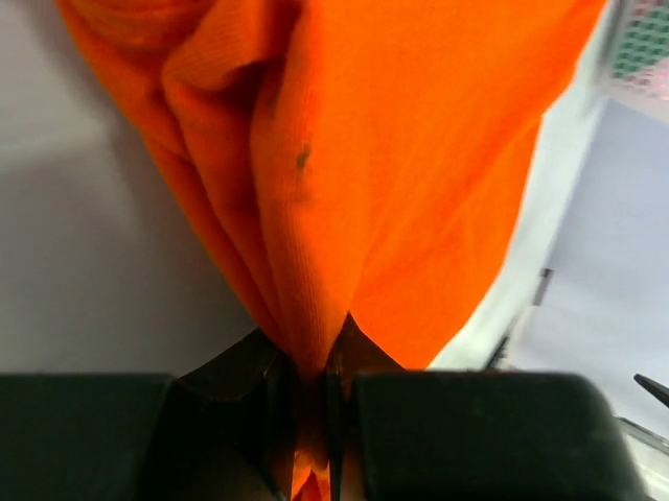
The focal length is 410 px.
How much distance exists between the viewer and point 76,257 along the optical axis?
0.08 m

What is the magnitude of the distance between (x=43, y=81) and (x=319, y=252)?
6.1 centimetres

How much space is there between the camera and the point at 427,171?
0.18 metres

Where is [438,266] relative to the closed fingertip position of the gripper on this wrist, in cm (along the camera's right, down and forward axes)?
(6.5, -1.2, 7.5)

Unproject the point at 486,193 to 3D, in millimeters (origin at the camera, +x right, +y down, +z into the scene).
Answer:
(94, -38, 245)

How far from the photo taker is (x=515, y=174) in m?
0.27

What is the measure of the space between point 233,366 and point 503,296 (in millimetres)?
521

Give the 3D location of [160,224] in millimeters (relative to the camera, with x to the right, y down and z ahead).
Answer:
(-40, -7, 95)

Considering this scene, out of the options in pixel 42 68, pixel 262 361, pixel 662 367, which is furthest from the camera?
pixel 662 367

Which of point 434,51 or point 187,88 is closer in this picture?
point 187,88

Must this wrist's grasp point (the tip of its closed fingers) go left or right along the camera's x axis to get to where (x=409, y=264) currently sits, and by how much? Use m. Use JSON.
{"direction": "right", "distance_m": 0.044}

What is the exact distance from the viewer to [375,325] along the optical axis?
0.642 ft

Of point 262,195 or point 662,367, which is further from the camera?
point 662,367

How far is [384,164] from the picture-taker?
143 millimetres

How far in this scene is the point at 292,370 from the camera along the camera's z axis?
98 mm

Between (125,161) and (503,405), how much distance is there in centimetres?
8.1

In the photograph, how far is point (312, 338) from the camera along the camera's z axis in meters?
0.10

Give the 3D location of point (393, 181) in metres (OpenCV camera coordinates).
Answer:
(0.024, -0.029, 0.154)

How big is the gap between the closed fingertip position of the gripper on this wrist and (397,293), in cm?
6.6

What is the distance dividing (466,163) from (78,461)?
0.21 m

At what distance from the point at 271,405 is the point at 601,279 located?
2.933ft

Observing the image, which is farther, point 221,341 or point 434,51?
point 434,51

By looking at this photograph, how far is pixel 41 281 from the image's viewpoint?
78 mm

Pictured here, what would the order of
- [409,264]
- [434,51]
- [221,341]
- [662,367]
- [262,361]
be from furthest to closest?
[662,367], [409,264], [434,51], [221,341], [262,361]

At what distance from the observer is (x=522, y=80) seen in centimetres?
22.3

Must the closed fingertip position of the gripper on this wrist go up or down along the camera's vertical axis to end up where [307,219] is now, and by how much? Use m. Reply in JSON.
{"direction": "up", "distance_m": 0.026}

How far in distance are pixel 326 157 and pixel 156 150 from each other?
0.130 feet
